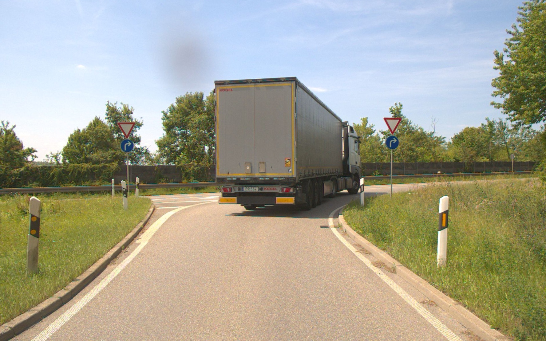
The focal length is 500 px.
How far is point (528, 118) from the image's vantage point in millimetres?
20973

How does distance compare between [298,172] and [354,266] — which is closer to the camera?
[354,266]

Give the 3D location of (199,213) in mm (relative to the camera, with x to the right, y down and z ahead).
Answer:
(-2346, 1320, 15969)

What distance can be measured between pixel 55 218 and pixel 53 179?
68.6ft

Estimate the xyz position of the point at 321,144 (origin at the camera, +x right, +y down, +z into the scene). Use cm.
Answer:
(194, -100, 1975)

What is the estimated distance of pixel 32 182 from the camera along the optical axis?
31842 millimetres

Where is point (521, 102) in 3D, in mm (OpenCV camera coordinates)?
(11448, -2979, 22699)

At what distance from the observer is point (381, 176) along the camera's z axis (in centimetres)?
4700

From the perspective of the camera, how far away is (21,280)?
6097 mm

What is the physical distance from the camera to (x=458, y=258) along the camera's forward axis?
24.9 feet

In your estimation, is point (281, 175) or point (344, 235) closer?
point (344, 235)

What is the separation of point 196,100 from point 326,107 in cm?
2998

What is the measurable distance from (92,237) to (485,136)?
7263 centimetres

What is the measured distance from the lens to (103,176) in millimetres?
34104

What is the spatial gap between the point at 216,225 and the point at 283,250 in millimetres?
4080

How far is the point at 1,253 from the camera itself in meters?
8.11

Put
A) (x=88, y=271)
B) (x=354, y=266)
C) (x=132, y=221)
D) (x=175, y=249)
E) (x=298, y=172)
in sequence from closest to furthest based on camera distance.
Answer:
(x=88, y=271) → (x=354, y=266) → (x=175, y=249) → (x=132, y=221) → (x=298, y=172)

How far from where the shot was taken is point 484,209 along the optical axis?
11841 millimetres

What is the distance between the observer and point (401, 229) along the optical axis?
1016 centimetres

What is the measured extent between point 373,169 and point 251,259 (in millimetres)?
41758

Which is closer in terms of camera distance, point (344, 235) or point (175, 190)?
point (344, 235)

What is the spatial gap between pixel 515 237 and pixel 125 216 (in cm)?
921

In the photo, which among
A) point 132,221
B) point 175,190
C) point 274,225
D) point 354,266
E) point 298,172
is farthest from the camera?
point 175,190
